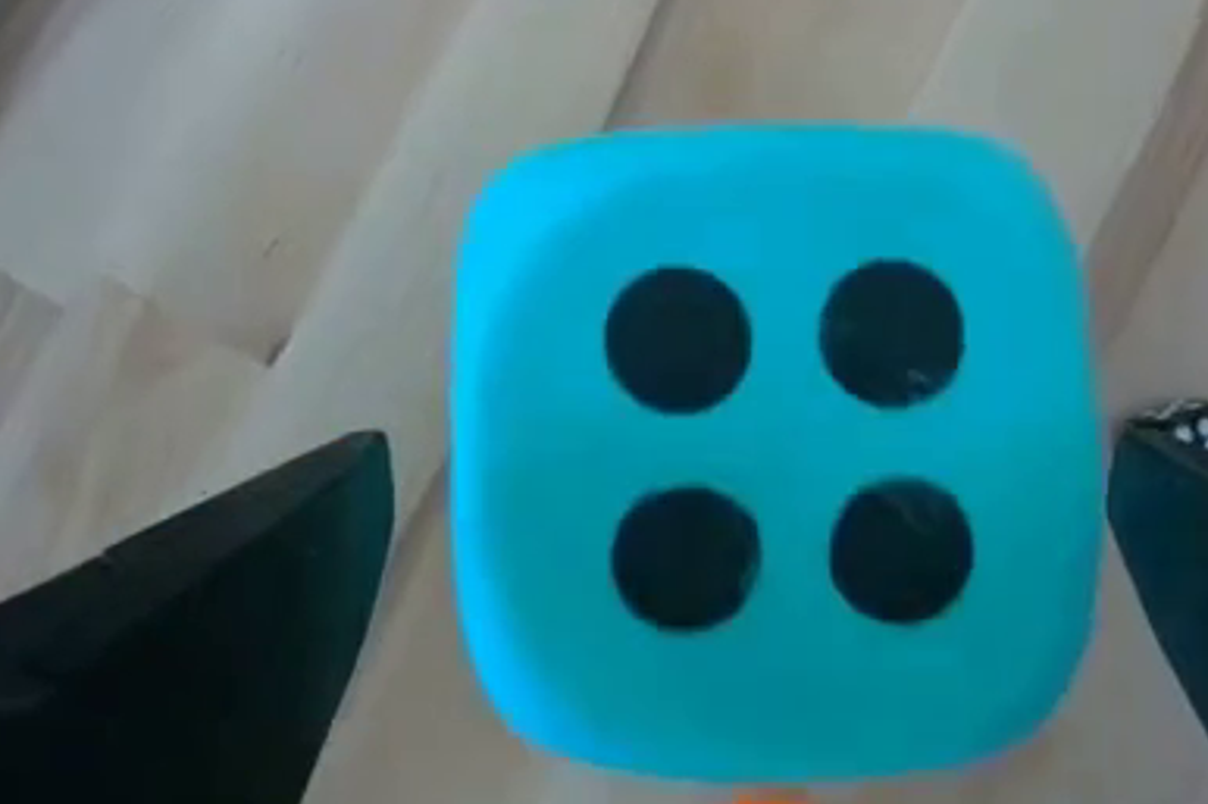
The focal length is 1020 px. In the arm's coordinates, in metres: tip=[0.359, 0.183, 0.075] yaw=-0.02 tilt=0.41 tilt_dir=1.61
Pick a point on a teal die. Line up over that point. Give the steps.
Teal die: pixel (768, 445)
Where the gripper would land: (755, 458)
Offset right in the image ≈ 0.002 m
Offset up in the image ≈ 0.002 m
Image right, in the arm's axes = (cos(yaw), sin(yaw)) = (cos(-0.02), sin(-0.02)) = (1.000, -0.020)
Image up, in the arm's axes = (-sin(yaw), cos(yaw)) = (0.020, 1.000)
Move = offset right * image right + offset up * image up = 0.002 * (1.000, -0.020) + 0.002 * (0.020, 1.000) = (0.002, 0.002) m
Goal = tip + move = (0.359, 0.183) + (0.002, 0.002) = (0.361, 0.185) m
Distance to move = sqrt(0.002^2 + 0.002^2) = 0.003 m
Lined up before the move (within 0.02 m)? 0.003 < 0.02, so yes
